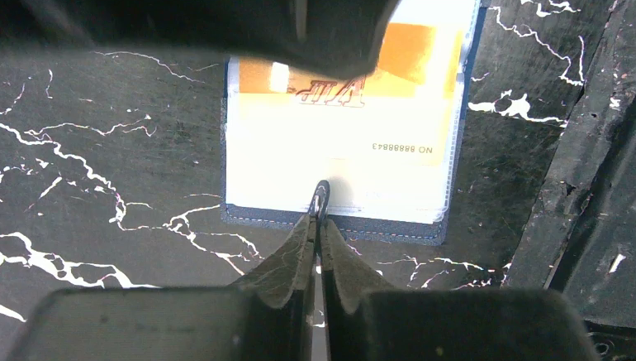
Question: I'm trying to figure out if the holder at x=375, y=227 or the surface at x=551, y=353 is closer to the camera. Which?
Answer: The surface at x=551, y=353

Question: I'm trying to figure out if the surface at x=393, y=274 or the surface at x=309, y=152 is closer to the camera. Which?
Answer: The surface at x=309, y=152

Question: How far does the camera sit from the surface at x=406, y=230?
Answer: Approximately 16.4 centimeters

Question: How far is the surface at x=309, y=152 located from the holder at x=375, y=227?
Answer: Approximately 4.6 centimeters

